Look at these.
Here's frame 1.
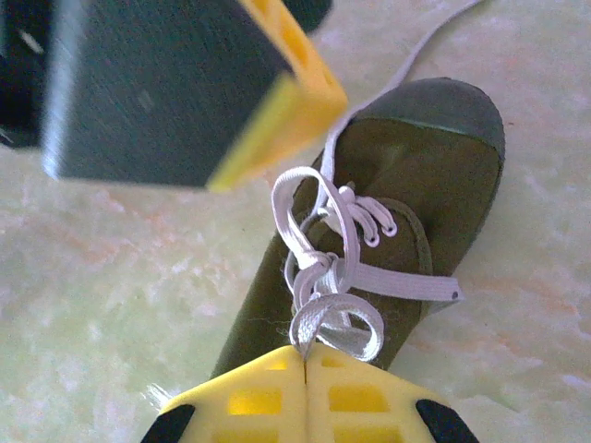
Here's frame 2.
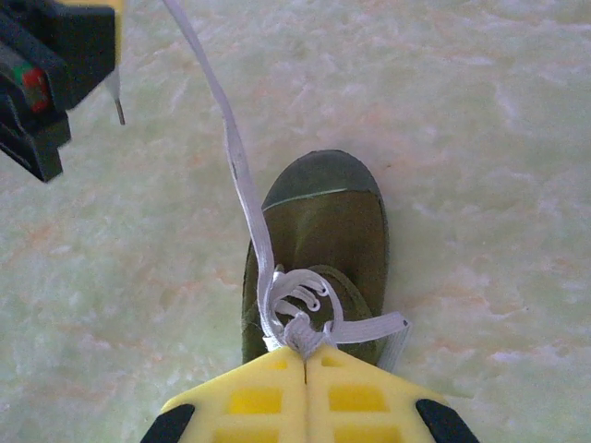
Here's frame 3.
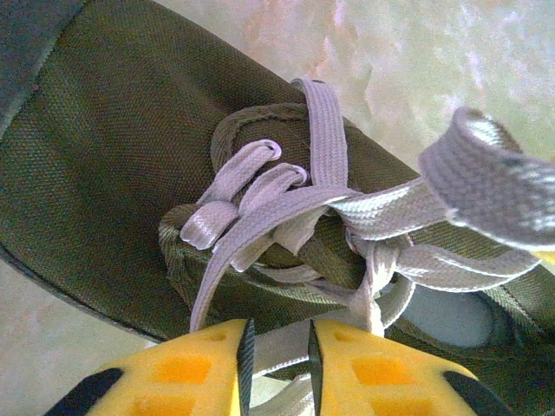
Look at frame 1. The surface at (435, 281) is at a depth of 16.6 cm.
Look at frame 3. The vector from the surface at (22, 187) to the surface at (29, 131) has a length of 1.6 cm.
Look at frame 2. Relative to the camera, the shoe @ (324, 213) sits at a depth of 24.4 cm.
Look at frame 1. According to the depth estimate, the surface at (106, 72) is 5.8 cm from the camera.
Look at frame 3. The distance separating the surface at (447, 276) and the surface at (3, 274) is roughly 14.3 cm.
